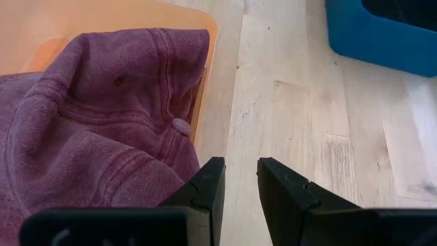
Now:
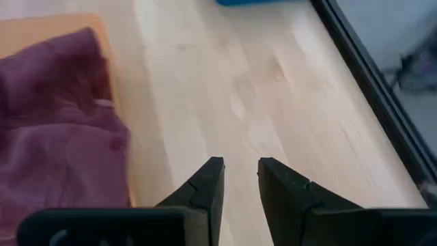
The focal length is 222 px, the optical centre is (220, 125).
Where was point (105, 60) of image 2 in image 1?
[203, 70]
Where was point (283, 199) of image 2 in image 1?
on the gripper
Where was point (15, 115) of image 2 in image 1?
[79, 103]
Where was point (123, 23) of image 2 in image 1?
[224, 34]
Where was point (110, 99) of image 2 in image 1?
[188, 121]
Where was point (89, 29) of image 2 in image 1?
[206, 32]
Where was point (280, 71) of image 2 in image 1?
[386, 154]
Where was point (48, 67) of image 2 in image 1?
[141, 60]
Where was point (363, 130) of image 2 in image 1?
out of view
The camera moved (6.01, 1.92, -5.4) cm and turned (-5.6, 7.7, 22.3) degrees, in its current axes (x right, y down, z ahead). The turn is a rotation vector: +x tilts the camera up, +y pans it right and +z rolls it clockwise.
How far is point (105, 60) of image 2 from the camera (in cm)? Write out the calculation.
In image 1: (203, 70)
Lens distortion: small
Without the rotation = (203, 70) rotated by (5.6, -7.7, -22.3) degrees = (147, 62)
Disparity in x = 147 - 105 = 42 px
Pixels from centre = 147 - 220 = -73 px
Depth = (focal length * move right - pixels from centre * move ahead) / disparity = (222 * 6.01 - (-73) * (-5.4)) / 42 = (1334.22 - 394.2) / 42 = 940.02 / 42 = 22.4 cm
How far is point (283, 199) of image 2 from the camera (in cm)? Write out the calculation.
In image 1: it moves with the camera, so can't triangulate
Estimated depth: about 7.5 cm
